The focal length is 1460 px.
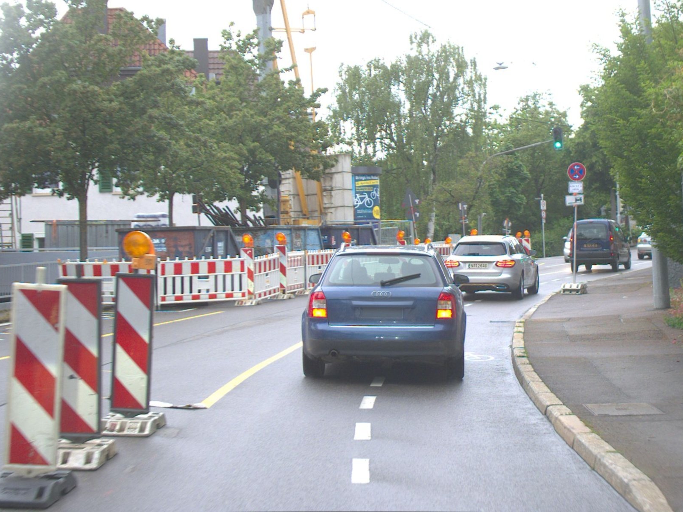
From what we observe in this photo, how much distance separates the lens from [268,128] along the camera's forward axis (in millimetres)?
43634

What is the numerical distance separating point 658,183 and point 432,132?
5078 centimetres

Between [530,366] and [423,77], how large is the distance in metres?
59.2

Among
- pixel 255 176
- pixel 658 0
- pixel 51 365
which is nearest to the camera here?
pixel 51 365

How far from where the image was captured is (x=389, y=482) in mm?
9215

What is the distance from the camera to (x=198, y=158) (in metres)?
38.0

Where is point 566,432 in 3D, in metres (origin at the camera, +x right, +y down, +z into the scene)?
(1.76, 1.37, 11.45)

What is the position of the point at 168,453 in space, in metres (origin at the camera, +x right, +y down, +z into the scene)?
(-1.24, 1.41, 10.48)

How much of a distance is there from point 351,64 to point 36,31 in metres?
44.2

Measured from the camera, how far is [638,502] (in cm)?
831

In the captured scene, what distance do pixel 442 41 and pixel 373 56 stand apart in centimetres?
401

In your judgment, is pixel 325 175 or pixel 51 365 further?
pixel 325 175

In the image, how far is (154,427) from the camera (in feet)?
36.5

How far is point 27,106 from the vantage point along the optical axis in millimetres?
32540

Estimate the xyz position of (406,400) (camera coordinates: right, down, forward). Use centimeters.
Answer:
(62, 137, 1397)

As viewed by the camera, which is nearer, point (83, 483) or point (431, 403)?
point (83, 483)

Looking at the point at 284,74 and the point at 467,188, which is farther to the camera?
the point at 467,188

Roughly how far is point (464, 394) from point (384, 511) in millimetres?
6319

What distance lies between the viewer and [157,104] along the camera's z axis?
33.0 m

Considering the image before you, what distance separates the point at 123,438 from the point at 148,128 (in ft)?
73.0

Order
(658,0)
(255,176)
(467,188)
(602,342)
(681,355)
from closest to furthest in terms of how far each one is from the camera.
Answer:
(681,355)
(602,342)
(658,0)
(255,176)
(467,188)

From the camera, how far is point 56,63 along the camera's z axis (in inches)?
1337

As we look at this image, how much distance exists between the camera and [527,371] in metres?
16.0
